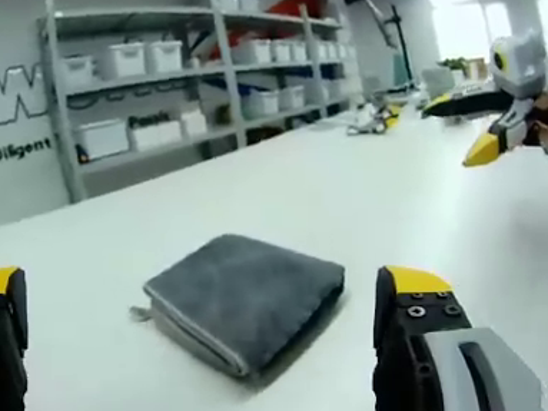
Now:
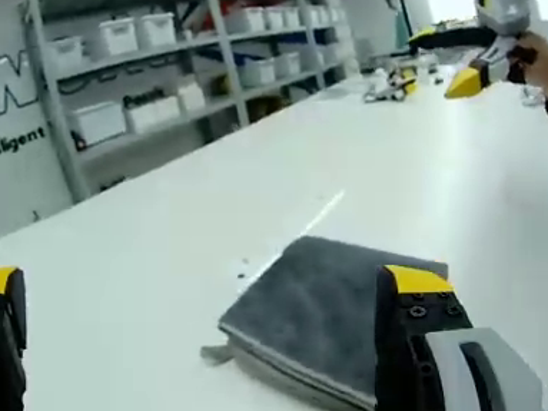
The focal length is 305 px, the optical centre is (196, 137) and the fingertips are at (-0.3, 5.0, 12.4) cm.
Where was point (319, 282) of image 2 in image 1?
[229, 264]
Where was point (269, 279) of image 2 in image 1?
[193, 260]
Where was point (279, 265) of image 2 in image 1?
[204, 250]
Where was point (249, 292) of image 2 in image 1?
[175, 268]
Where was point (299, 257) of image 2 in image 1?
[220, 246]
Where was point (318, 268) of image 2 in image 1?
[231, 255]
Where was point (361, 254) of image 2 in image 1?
[268, 249]
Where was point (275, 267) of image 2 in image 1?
[200, 251]
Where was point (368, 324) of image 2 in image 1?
[255, 298]
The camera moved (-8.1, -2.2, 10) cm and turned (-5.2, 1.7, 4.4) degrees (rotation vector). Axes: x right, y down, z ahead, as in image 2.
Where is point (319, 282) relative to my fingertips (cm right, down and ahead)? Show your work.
Same point in image 1: (229, 264)
Lens distortion: too large to triangulate
Estimated depth ≈ 25.6 cm
Right of the camera ≈ 12.0 cm
Down from the camera ≈ 14.2 cm
Offset = (right, down, depth) − fingertips = (12.0, 14.2, 25.6) − (-0.3, 5.0, 12.4) = (12.3, 9.2, 13.2) cm
Would the fingertips close on that exact spot? no
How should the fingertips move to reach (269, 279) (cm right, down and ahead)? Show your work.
Same point in image 1: (193, 260)
Lens distortion: too large to triangulate
Estimated depth ≈ 28.4 cm
Right of the camera ≈ 7.5 cm
Down from the camera ≈ 14.7 cm
Offset = (right, down, depth) − fingertips = (7.5, 14.7, 28.4) − (-0.3, 5.0, 12.4) = (7.8, 9.7, 16.0) cm
Would the fingertips close on that exact spot? no
